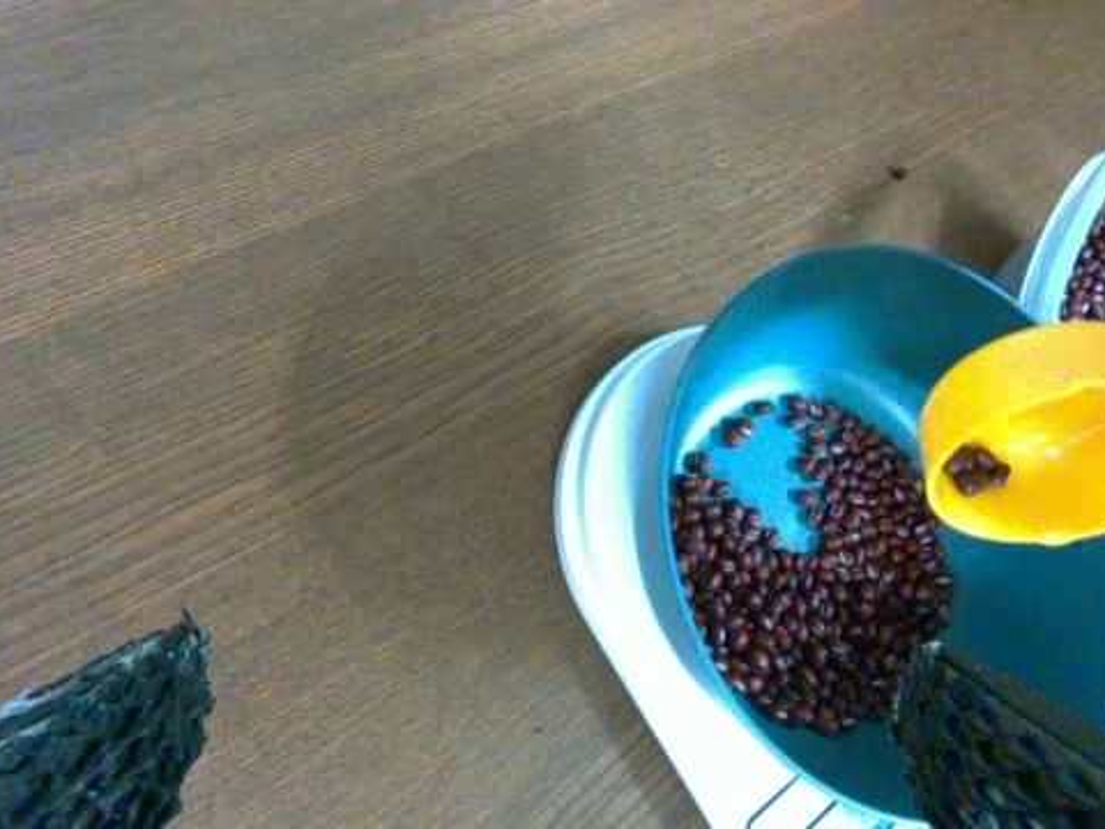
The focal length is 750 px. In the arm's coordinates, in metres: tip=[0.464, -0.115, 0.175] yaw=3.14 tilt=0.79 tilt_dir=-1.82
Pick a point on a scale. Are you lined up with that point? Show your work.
Scale: at (753, 795)
Going straight down, the gripper lands at: (439, 661)
Gap right in the picture ≈ 0.112 m
Gap up in the picture ≈ -0.045 m
Picture right, in the arm's axes = (cos(yaw), sin(yaw)) = (cos(3.14), sin(3.14)) = (-1.000, 0.002)
Picture up, in the arm's axes = (-sin(yaw), cos(yaw)) = (-0.002, -1.000)
Move = gap right · picture right + gap up · picture up = 0.112 · (-1.000, 0.002) + (-0.045) · (-0.002, -1.000) = (-0.112, 0.045) m
Goal = tip + move = (0.464, -0.115) + (-0.112, 0.045) = (0.352, -0.070) m
Length of the move = √((-0.112)² + 0.045²) = 0.121 m
Lined up (within 0.02 m)? 0.121 ≥ 0.02, so no
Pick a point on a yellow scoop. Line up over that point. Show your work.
Yellow scoop: at (1080, 399)
Going straight down, the gripper lands at: (439, 661)
Gap right in the picture ≈ 0.141 m
Gap up in the picture ≈ 0.063 m
Picture right, in the arm's axes = (cos(yaw), sin(yaw)) = (cos(3.14), sin(3.14)) = (-1.000, 0.002)
Picture up, in the arm's axes = (-sin(yaw), cos(yaw)) = (-0.002, -1.000)
Move = gap right · picture right + gap up · picture up = 0.141 · (-1.000, 0.002) + 0.063 · (-0.002, -1.000) = (-0.141, -0.063) m
Goal = tip + move = (0.464, -0.115) + (-0.141, -0.063) = (0.323, -0.178) m
Length of the move = √((-0.141)² + (-0.063)²) = 0.154 m
Lined up already (within 0.02 m)? 0.154 ≥ 0.02, so no
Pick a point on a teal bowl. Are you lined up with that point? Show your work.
Teal bowl: at (855, 323)
Going straight down, the gripper lands at: (439, 661)
Gap right in the picture ≈ 0.137 m
Gap up in the picture ≈ 0.117 m
Picture right, in the arm's axes = (cos(yaw), sin(yaw)) = (cos(3.14), sin(3.14)) = (-1.000, 0.002)
Picture up, in the arm's axes = (-sin(yaw), cos(yaw)) = (-0.002, -1.000)
Move = gap right · picture right + gap up · picture up = 0.137 · (-1.000, 0.002) + 0.117 · (-0.002, -1.000) = (-0.137, -0.117) m
Goal = tip + move = (0.464, -0.115) + (-0.137, -0.117) = (0.327, -0.232) m
Length of the move = √((-0.137)² + (-0.117)²) = 0.180 m
Lined up (within 0.02 m)? 0.180 ≥ 0.02, so no
